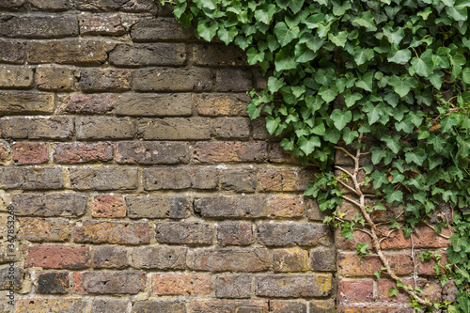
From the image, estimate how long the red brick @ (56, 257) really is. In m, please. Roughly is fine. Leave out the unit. 0.2
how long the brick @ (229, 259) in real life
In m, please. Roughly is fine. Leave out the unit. 0.2
